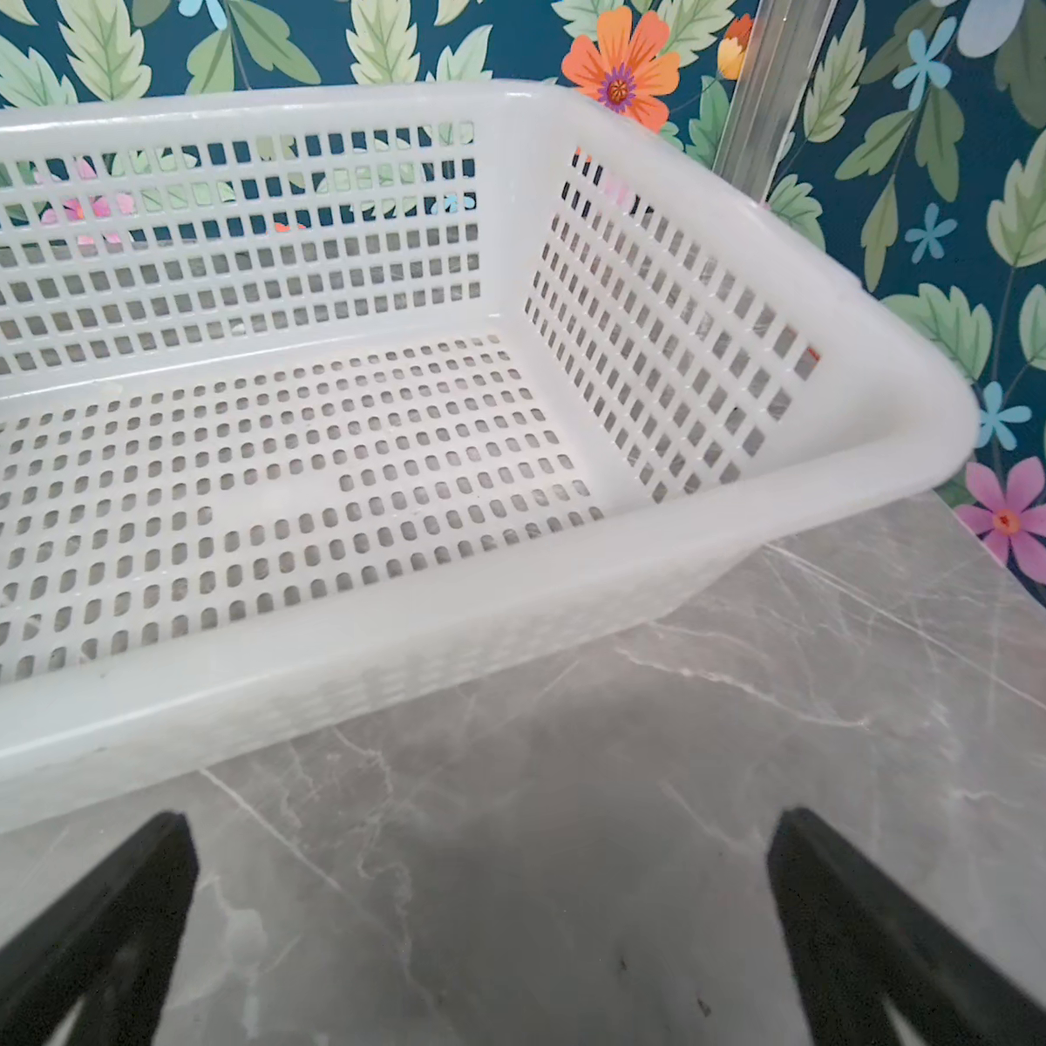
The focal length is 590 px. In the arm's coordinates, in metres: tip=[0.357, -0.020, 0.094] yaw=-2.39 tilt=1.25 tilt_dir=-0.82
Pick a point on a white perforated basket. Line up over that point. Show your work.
White perforated basket: pixel (133, 433)
Spot straight below the gripper: (464, 954)
Offset right in the image ≈ -0.153 m
Offset up in the image ≈ 0.177 m
Image right, in the arm's axes = (cos(yaw), sin(yaw)) = (cos(-2.39), sin(-2.39)) = (-0.731, -0.683)
Image up, in the arm's axes = (-sin(yaw), cos(yaw)) = (0.683, -0.731)
Move = offset right · image right + offset up · image up = -0.153 · (-0.731, -0.683) + 0.177 · (0.683, -0.731) = (0.233, -0.025) m
New position = tip + move = (0.357, -0.020) + (0.233, -0.025) = (0.590, -0.045) m
Length of the move = √(0.233² + (-0.025)²) = 0.234 m
Already lined up (within 0.02 m)? 0.234 ≥ 0.02, so no
